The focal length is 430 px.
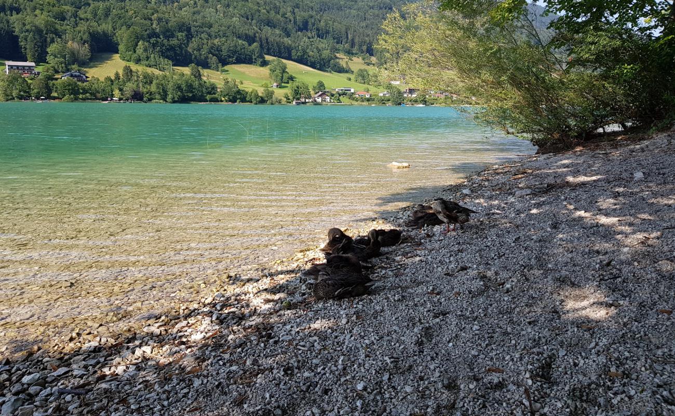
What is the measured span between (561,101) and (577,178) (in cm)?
743

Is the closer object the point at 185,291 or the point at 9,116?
the point at 185,291

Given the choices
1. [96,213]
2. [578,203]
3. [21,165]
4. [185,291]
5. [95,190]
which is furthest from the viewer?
[21,165]

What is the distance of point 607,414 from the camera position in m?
3.22

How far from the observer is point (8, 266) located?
834 cm

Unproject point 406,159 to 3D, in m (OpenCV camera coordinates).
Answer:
(3.88, -2.71, 24.52)

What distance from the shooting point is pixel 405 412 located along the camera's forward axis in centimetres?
354

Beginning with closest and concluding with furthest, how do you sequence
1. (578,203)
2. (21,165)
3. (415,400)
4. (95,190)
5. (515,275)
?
(415,400) → (515,275) → (578,203) → (95,190) → (21,165)

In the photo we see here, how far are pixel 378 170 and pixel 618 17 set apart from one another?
34.7 feet

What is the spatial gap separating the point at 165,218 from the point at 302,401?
9.36 m

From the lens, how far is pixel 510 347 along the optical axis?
13.7 feet

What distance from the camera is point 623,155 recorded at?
1331 cm

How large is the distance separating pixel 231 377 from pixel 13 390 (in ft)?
7.61

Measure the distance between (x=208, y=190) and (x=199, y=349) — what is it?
11.5 metres

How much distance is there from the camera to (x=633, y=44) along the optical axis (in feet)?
47.4

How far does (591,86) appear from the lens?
16.2 m

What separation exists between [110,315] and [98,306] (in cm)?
51

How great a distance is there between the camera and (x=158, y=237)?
33.4 feet

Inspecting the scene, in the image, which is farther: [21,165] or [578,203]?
[21,165]

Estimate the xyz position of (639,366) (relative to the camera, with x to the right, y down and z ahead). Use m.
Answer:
(2.51, 1.31, 3.60)

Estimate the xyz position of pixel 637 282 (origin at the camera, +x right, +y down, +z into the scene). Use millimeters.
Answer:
(3443, 856, 4992)

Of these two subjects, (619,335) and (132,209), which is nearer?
(619,335)

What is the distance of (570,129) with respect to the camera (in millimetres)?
18438
